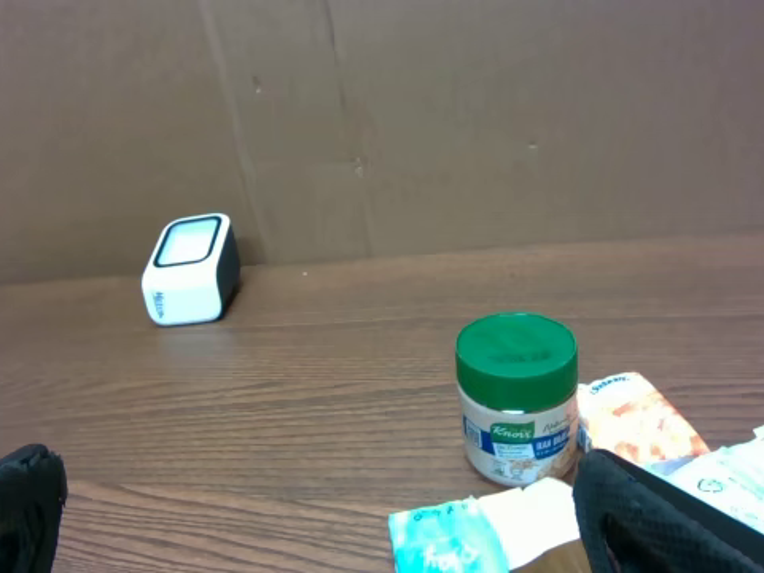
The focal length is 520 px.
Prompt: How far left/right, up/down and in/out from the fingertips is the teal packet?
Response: 2.1 inches right / 5.6 inches down / 4.1 inches forward.

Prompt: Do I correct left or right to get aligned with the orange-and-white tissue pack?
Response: Right.

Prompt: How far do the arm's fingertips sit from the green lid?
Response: 8.4 inches.

